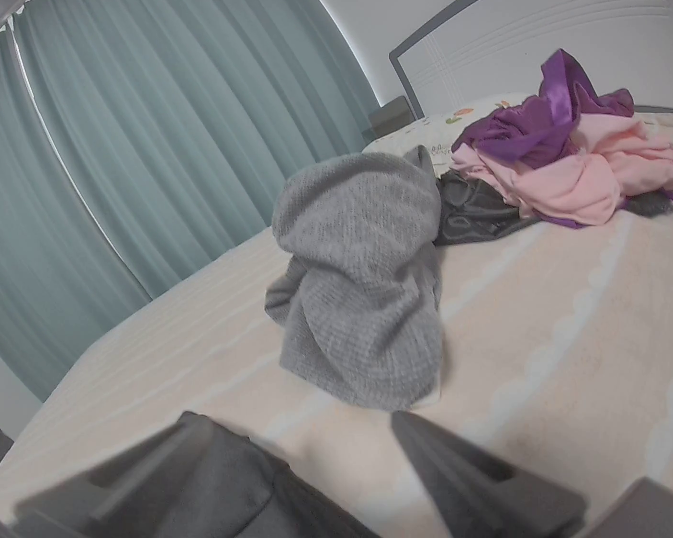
Query: From this vantage point, how far off is the surface at [318, 289]?
[A] 8.4 centimeters
[B] 4.8 centimeters
[C] 14.8 centimeters
[D] 2.7 centimeters
Result: C
Query: From this vantage point, how far off is the surface at [257, 392]?
[A] 67.2 centimeters
[B] 34.1 centimeters
[C] 17.3 centimeters
Result: C
Query: From this vantage point, how far off is the surface at [73, 340]?
[A] 57.2 centimeters
[B] 104.6 centimeters
Result: B
Query: From this vantage point, how far off is the surface at [84, 167]?
[A] 52.3 centimeters
[B] 141.8 centimeters
[C] 233.4 centimeters
[D] 86.2 centimeters
Result: D
